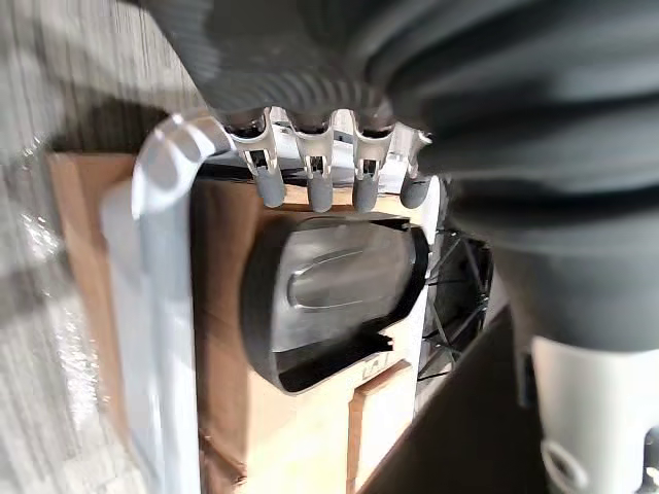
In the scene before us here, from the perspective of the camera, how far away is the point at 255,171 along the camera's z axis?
13.3 centimetres

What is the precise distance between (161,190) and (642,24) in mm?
188

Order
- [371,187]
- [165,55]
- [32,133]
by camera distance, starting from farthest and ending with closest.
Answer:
[165,55] → [32,133] → [371,187]

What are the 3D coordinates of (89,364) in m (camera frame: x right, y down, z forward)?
(-0.454, 0.198, 0.569)

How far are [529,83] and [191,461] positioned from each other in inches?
10.60

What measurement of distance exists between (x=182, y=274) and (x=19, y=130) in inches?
19.29

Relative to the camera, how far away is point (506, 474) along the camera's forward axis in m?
0.076

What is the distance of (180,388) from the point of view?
199mm

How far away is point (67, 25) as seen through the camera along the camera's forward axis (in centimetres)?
46.3

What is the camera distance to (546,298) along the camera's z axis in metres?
0.055

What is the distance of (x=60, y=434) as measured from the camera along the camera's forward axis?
55.7 centimetres

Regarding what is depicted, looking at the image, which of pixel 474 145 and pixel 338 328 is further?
pixel 338 328

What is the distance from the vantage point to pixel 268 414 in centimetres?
25.9

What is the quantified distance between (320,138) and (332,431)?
338 mm

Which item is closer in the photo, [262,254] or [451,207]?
[451,207]

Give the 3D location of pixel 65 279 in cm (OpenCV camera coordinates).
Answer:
(-45.5, 4.0, 52.2)

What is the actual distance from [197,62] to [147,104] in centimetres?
62.7

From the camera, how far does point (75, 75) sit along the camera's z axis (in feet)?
1.586

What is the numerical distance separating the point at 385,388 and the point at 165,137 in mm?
408

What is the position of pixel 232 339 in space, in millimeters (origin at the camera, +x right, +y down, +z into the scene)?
(-78, 61, 228)

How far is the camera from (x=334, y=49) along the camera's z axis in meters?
0.061

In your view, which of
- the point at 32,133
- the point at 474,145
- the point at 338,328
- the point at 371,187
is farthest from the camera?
the point at 32,133

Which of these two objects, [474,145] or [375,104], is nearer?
[474,145]
